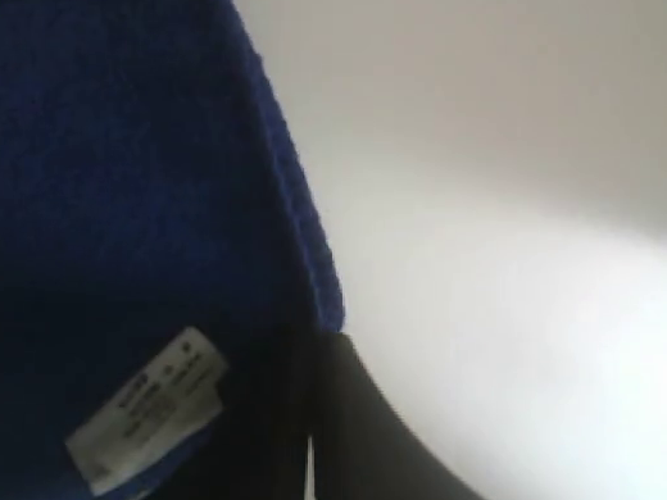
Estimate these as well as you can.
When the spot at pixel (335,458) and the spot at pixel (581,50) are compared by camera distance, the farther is the spot at pixel (581,50).
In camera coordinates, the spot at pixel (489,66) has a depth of 16 cm.
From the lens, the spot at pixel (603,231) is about 22 cm away.
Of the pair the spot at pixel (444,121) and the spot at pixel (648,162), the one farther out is the spot at pixel (648,162).
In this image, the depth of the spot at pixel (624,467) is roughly 30 cm.
